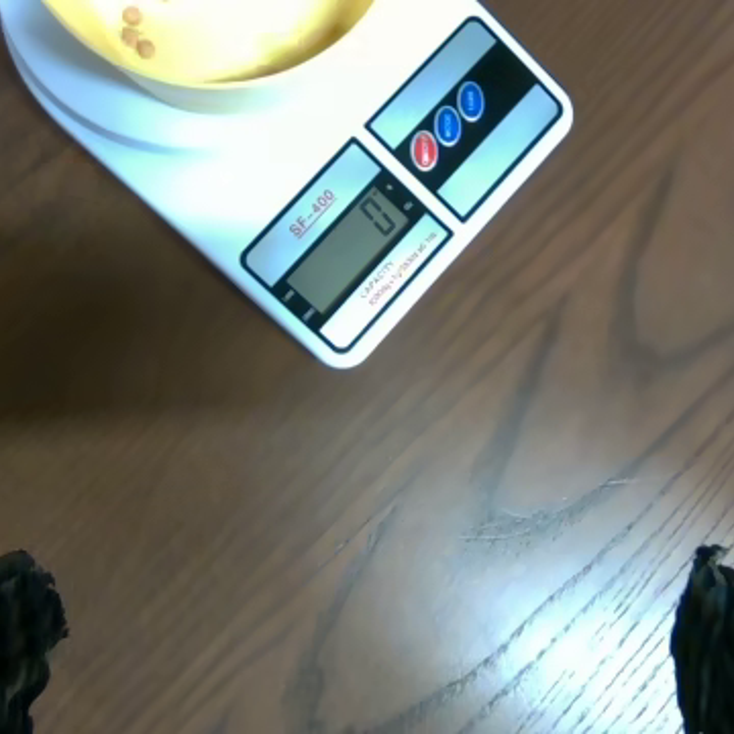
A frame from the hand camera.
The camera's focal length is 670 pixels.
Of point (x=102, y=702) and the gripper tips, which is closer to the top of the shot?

the gripper tips

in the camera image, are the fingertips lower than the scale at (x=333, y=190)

yes

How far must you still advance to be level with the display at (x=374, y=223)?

approx. 7.5 in

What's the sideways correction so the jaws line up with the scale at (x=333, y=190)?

left 0.6 in

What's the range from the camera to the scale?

approx. 10.2 in

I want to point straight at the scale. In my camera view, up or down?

up

